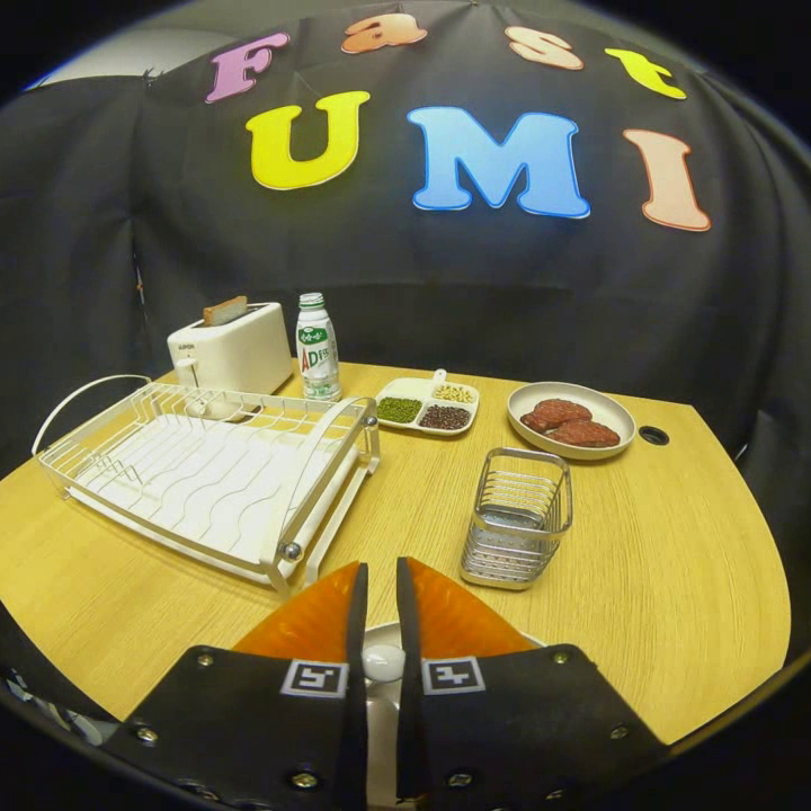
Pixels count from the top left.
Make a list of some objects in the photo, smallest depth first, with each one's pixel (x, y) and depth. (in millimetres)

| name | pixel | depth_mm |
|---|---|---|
| metal wire basket | [523, 509] | 337 |
| white dish rack | [249, 487] | 399 |
| brown meat patty | [584, 433] | 463 |
| brown meat patty | [547, 415] | 511 |
| white bowl | [607, 411] | 521 |
| white green bottle | [317, 348] | 542 |
| white toaster | [251, 353] | 550 |
| white divided plate | [419, 389] | 621 |

